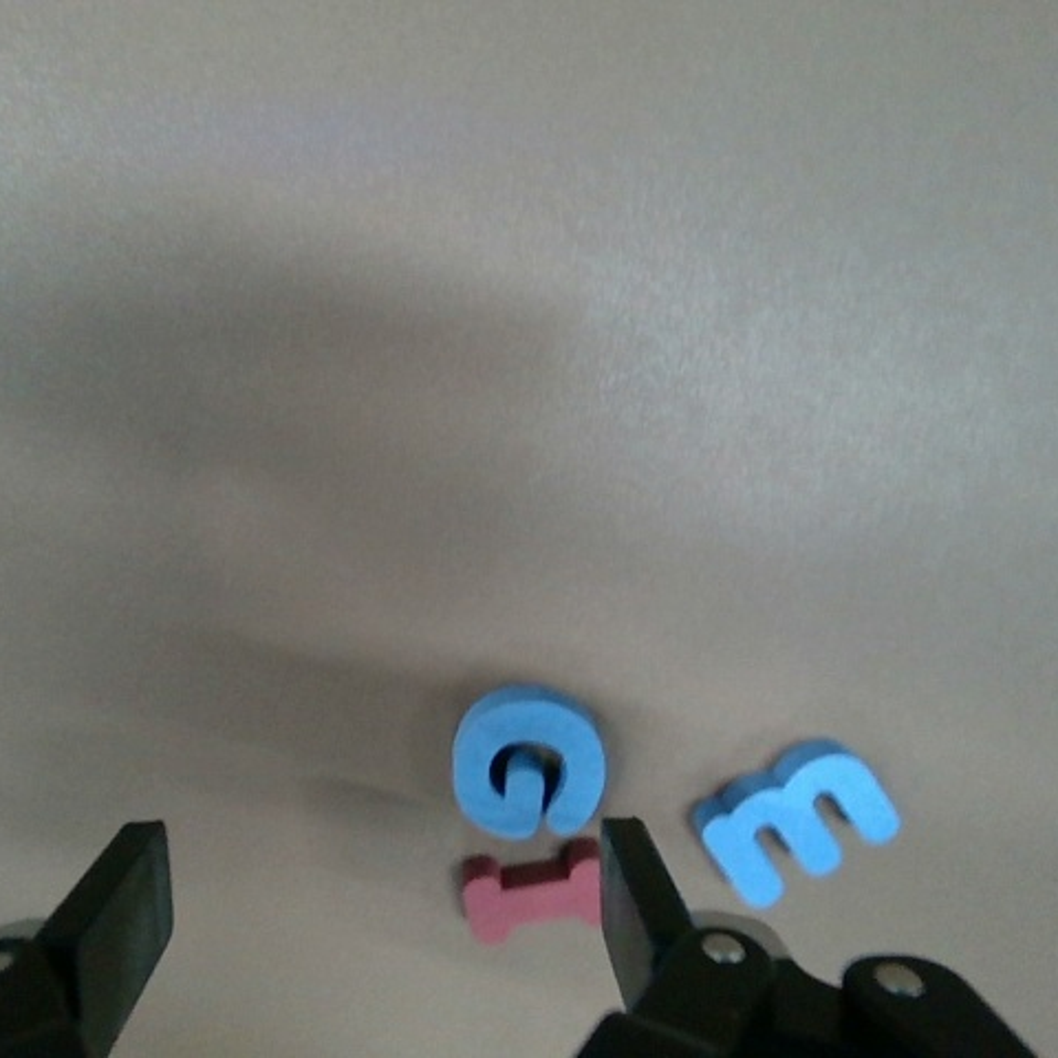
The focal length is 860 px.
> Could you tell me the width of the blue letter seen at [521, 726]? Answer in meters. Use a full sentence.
Side to side, the width of the blue letter seen at [521, 726] is about 0.032m.
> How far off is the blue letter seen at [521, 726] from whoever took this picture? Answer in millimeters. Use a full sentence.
The depth of the blue letter seen at [521, 726] is 176mm.
